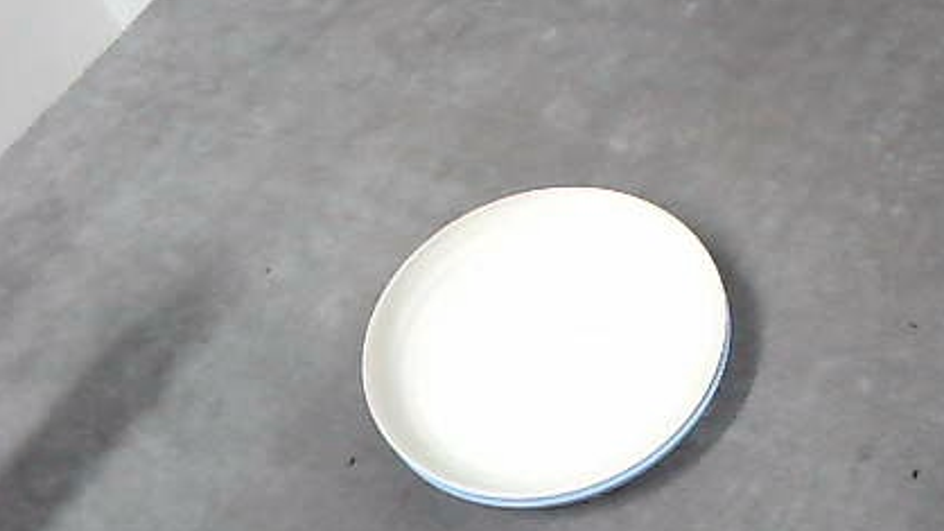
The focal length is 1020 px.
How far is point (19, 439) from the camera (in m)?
0.655
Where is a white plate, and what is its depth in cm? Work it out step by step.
Pixel: (545, 351)
Edge pixels: (364, 346), (726, 346)
Span in pixels = 726 − 364 = 362 px
Actual span ≈ 20.2 cm
Depth = focal length × actual span / span in pixels = 1020 × 20.2 / 362 = 56.9 cm
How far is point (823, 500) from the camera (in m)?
0.488
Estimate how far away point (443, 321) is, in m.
0.593
